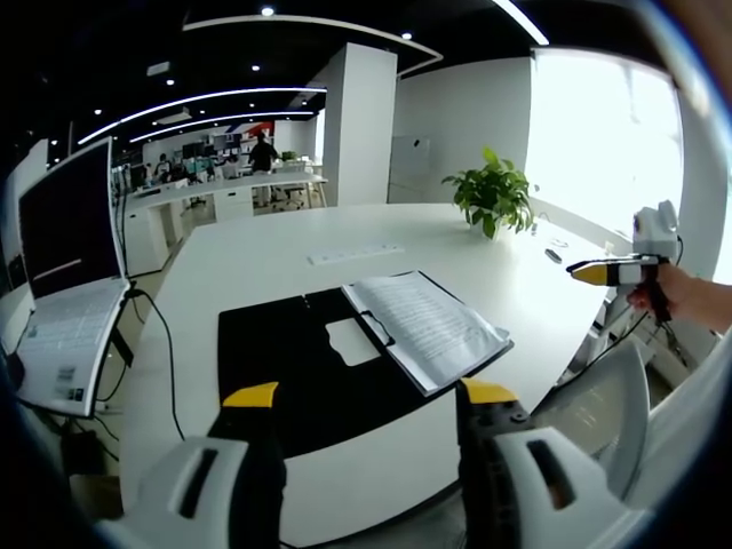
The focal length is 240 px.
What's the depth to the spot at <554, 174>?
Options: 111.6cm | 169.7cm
169.7cm

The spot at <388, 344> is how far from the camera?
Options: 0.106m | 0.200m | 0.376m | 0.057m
0.376m

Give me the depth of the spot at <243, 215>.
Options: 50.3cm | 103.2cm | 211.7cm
211.7cm

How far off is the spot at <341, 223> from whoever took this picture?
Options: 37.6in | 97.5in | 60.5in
37.6in

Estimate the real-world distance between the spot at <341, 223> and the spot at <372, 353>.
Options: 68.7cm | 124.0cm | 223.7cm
68.7cm

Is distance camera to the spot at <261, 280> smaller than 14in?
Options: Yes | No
No

